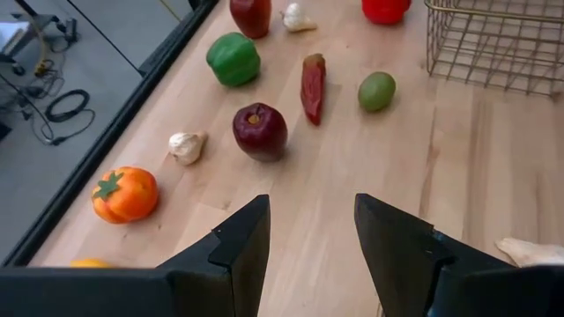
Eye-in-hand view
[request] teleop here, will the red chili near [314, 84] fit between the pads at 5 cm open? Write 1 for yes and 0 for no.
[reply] 1
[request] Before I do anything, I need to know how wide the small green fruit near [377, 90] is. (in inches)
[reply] Approximately 2.0 in.
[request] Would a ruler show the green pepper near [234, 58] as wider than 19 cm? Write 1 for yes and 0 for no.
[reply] 0
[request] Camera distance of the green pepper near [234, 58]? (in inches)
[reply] Maybe 18.1 in.
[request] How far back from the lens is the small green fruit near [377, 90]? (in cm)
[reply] I'd estimate 39.9 cm.
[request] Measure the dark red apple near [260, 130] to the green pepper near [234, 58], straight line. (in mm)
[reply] 172 mm
